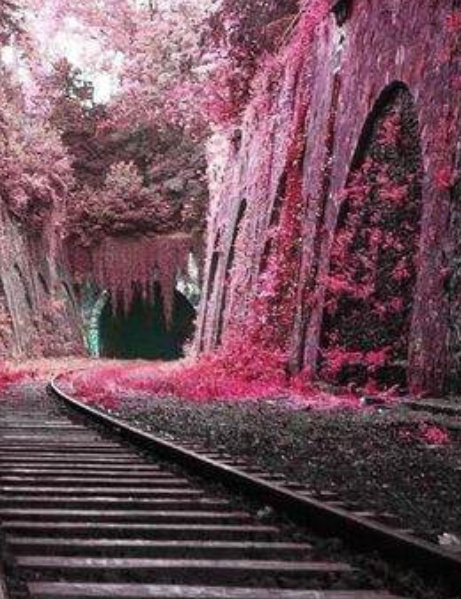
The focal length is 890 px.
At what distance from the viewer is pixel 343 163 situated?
15748 millimetres

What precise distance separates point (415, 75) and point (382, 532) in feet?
33.7

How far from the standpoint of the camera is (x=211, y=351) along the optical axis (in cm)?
2370

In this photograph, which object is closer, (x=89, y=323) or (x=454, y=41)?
(x=454, y=41)

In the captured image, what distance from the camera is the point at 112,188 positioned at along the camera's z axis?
4200 cm

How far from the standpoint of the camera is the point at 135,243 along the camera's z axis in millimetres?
42368

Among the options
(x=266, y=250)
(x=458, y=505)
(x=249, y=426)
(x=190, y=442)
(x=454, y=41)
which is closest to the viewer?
(x=458, y=505)

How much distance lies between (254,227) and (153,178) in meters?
21.5

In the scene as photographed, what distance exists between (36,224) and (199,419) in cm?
2958

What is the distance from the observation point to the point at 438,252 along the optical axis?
1206cm

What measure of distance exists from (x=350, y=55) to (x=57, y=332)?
26.2m

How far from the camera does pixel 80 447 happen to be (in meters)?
8.16

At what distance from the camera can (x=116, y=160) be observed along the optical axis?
44136 millimetres

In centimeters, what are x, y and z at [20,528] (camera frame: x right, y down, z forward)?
(-110, 120, 461)

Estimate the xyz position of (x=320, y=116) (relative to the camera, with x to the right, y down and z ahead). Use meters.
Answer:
(1.76, -3.63, 17.84)

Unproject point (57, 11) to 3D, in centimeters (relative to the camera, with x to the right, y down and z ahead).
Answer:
(-849, -1418, 4323)

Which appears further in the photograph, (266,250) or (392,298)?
(266,250)

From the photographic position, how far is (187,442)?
8346mm

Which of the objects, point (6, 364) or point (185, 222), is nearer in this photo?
point (6, 364)

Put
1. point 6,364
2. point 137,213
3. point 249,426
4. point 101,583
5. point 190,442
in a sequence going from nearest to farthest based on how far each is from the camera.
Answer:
1. point 101,583
2. point 190,442
3. point 249,426
4. point 6,364
5. point 137,213

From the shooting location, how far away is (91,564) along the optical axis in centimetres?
386

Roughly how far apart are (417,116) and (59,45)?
33.8 m

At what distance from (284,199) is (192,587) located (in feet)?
54.7
